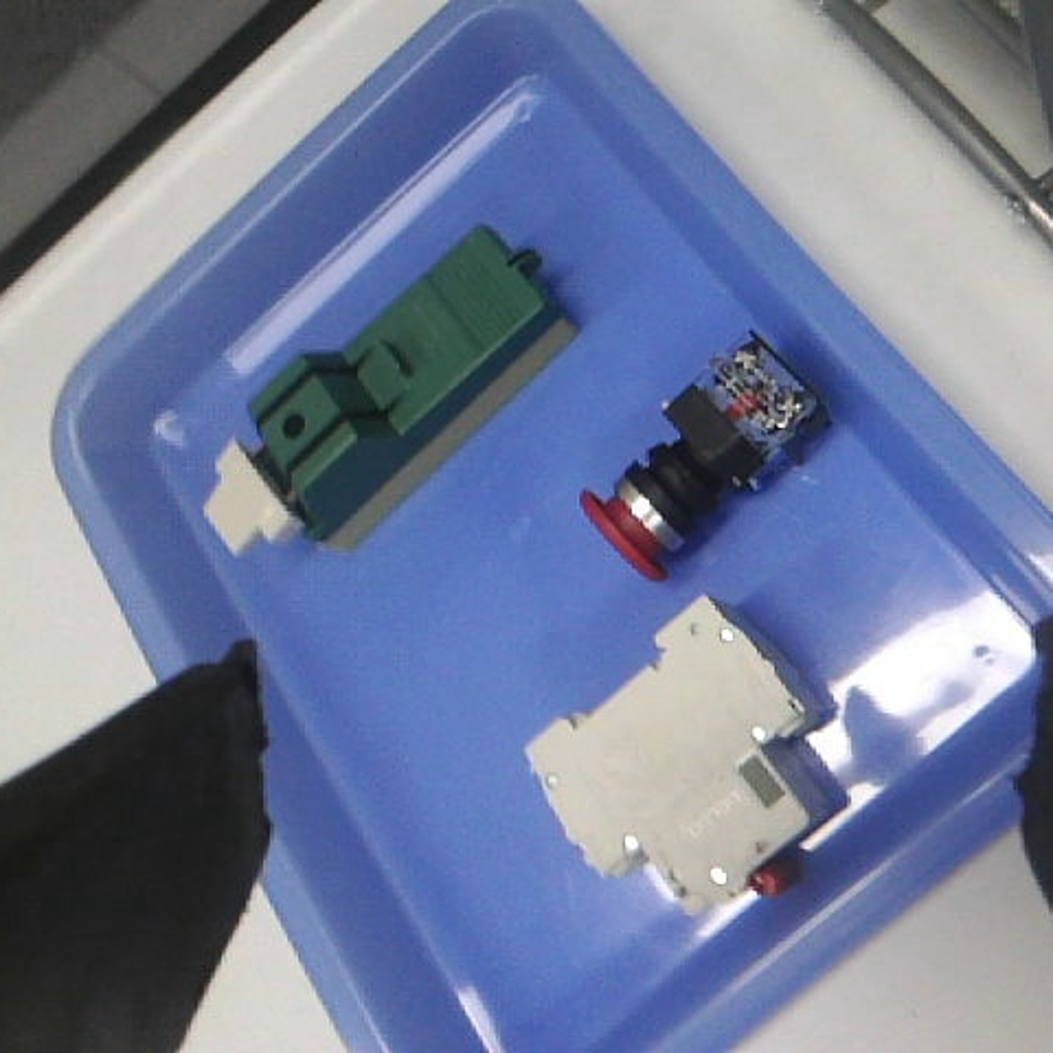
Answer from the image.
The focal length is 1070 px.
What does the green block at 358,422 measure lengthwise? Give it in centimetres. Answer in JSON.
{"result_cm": 11.6}
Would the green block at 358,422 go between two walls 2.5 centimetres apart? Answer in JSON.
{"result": false}
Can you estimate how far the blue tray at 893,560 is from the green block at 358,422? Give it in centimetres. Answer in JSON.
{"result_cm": 17.5}
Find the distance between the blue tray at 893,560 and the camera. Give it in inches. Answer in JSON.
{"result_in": 12.7}
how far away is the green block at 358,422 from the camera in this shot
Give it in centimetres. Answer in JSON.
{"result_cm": 35.0}
